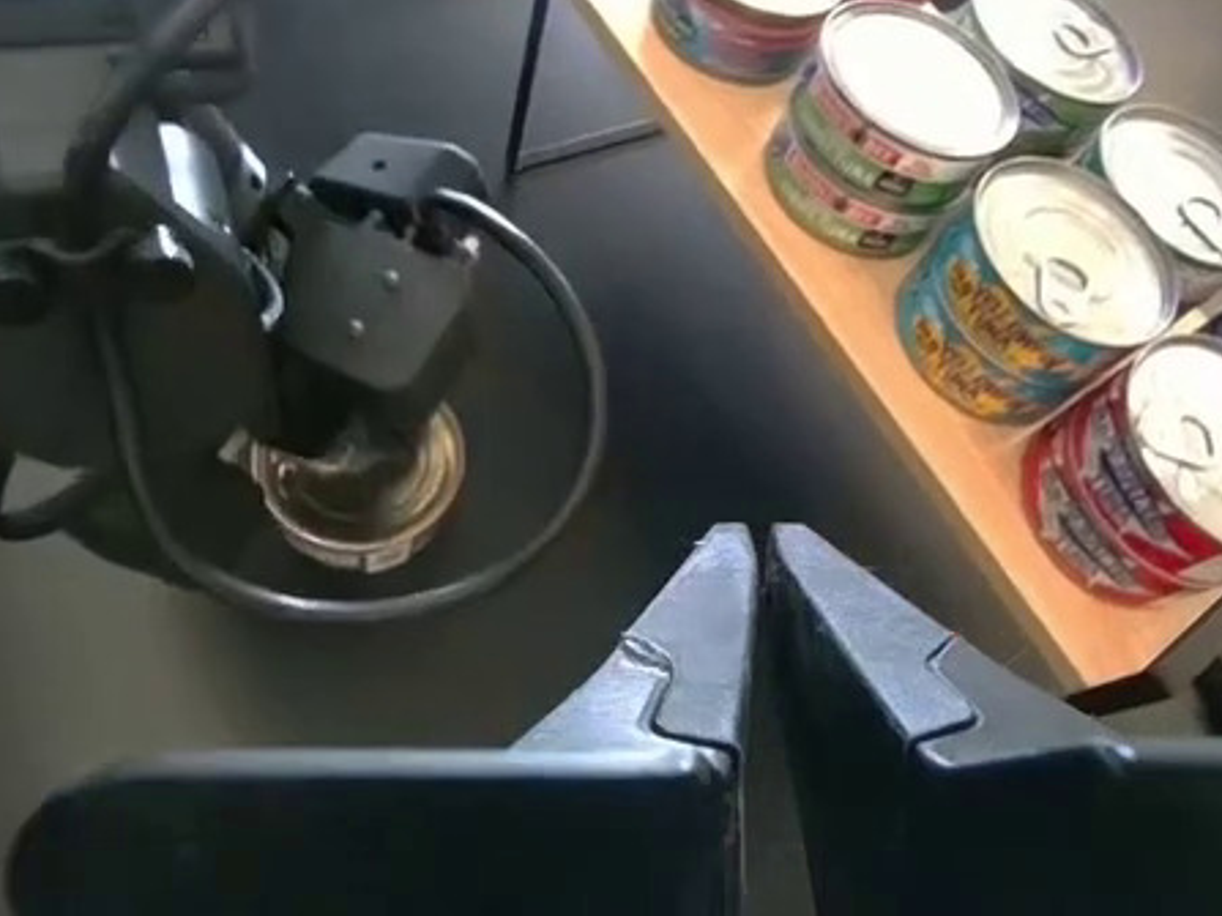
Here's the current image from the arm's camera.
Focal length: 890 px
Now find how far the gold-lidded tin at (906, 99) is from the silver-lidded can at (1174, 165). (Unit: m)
The distance is about 0.126m.
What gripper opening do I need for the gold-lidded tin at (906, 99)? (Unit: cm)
Approximately 7.9cm.
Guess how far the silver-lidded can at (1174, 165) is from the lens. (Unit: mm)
Roughly 369mm from the viewpoint.
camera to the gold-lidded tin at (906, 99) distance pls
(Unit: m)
The depth is 0.336m.
